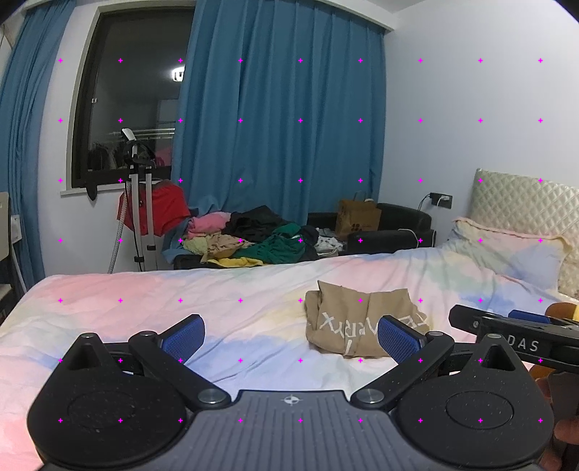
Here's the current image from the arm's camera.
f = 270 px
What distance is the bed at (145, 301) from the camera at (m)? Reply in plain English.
Its depth is about 0.54 metres.
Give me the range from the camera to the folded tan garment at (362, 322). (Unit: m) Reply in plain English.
That's 0.47 metres.
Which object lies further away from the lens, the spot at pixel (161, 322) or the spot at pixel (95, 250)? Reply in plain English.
The spot at pixel (95, 250) is deeper.
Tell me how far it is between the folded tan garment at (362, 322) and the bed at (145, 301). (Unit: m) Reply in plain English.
~0.47 metres
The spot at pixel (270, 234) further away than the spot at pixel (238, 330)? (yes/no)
Yes.
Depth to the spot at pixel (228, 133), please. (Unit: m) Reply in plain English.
The spot at pixel (228, 133) sits about 1.54 metres away.
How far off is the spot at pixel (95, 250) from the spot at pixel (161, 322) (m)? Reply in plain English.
I'd say 1.38 metres.
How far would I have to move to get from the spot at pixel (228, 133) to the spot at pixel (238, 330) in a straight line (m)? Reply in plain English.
1.39 metres
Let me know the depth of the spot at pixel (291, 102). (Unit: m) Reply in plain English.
Estimated at 1.62 metres.
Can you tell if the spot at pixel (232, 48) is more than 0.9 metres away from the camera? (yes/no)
Yes.
